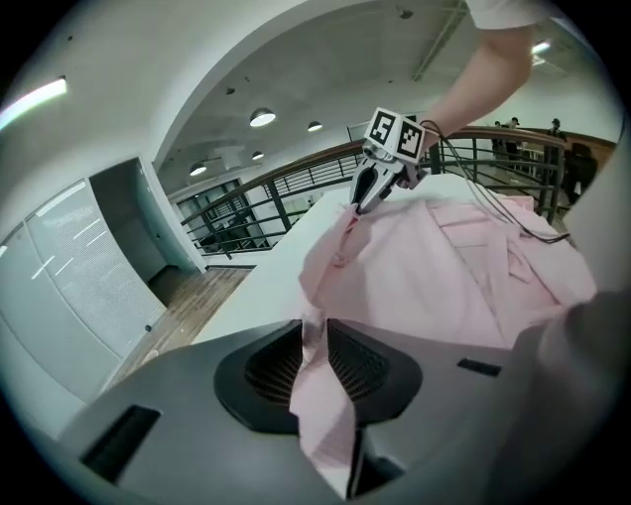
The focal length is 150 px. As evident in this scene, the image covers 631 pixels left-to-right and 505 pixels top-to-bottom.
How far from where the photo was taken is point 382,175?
0.267 m

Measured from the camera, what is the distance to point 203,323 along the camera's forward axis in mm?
1327

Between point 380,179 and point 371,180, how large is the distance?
0.047 metres

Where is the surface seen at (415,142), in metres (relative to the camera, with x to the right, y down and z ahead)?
(0.188, -0.206, 0.208)

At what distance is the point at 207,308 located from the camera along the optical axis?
1525 millimetres

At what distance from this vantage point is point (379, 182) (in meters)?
0.274

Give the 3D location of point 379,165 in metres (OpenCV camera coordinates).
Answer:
(0.134, -0.182, 0.269)

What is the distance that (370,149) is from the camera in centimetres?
25.6

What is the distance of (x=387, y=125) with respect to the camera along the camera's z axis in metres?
0.207

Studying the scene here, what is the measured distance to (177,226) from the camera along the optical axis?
188.3 cm

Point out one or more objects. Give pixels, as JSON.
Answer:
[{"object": "shirt", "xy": [444, 278]}]

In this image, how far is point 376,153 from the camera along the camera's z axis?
253 mm
